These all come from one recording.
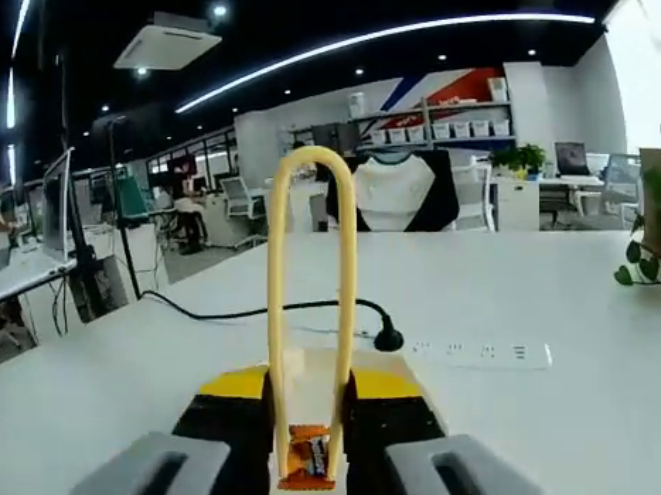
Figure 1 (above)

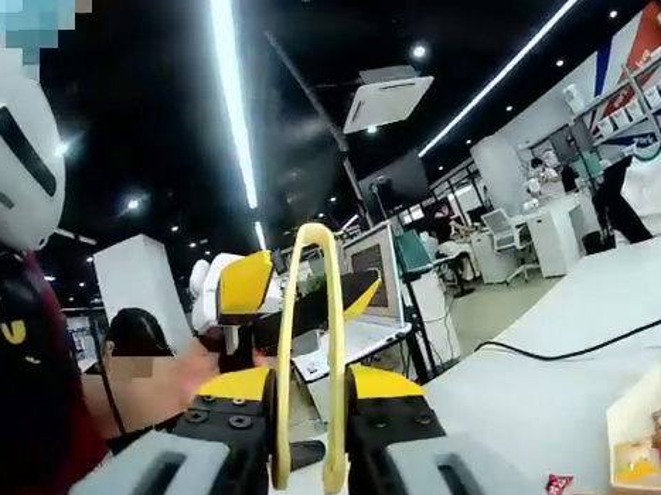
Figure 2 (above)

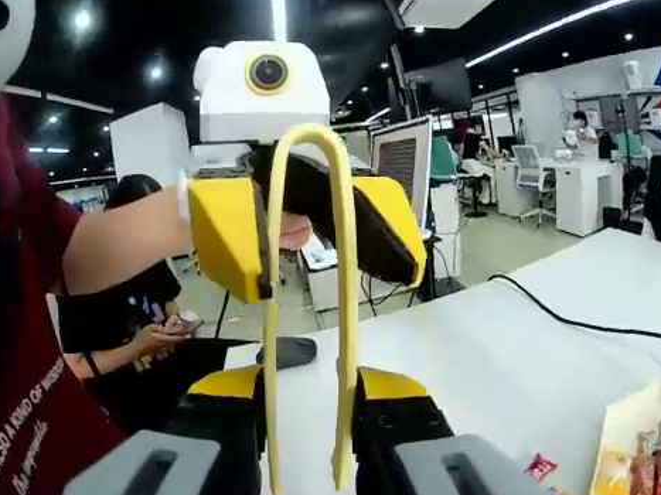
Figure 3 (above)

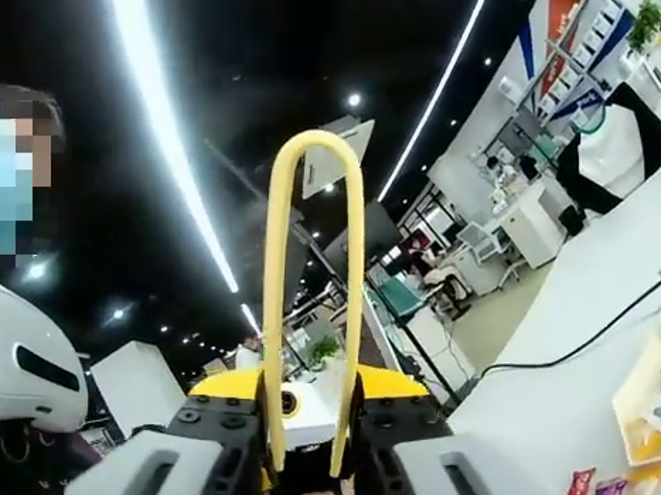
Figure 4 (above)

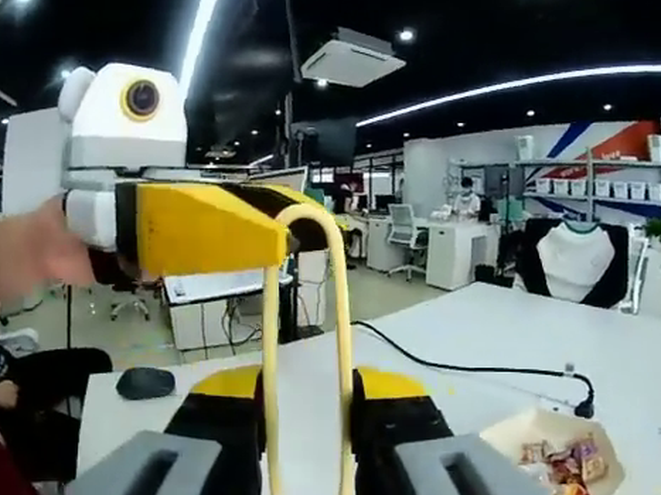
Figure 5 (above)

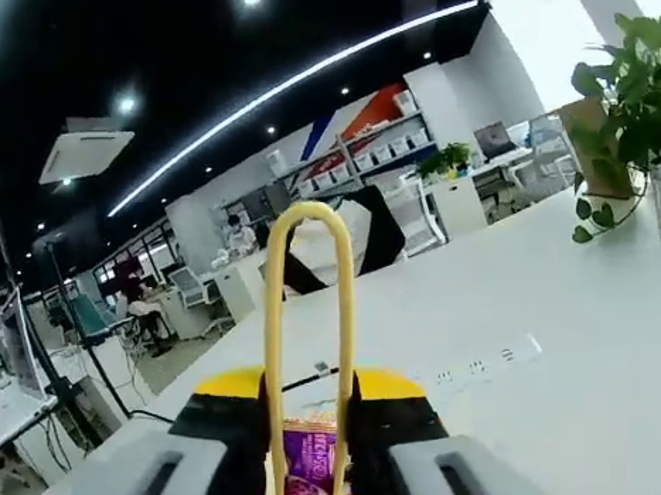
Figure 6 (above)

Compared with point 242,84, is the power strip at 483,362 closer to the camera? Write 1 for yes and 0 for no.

1

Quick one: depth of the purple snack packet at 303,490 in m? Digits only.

0.1

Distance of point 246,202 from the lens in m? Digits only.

3.8

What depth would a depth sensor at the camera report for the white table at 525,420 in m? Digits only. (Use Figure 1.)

0.2

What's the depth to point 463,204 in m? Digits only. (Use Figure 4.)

5.3

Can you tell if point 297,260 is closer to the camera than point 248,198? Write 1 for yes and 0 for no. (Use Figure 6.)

1

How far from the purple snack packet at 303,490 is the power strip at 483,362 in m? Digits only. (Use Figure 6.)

0.3

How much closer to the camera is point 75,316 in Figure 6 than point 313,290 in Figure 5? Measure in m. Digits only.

0.9

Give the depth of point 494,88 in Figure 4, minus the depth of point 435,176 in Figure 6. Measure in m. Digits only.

1.2

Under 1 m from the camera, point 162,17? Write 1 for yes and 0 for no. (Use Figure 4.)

0

